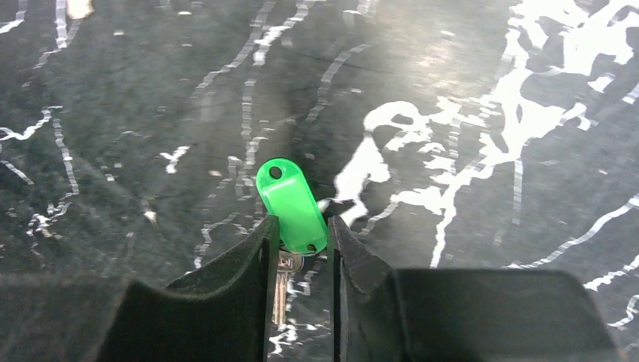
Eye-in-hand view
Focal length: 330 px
quick one: in the image, would the metal key at (291, 260) go down or up to get to the green tag at (280, 181)? -> up
Is the green tag at (280, 181) narrow enough for the fingers, given they open to 40 mm? (Y/N) -> Y
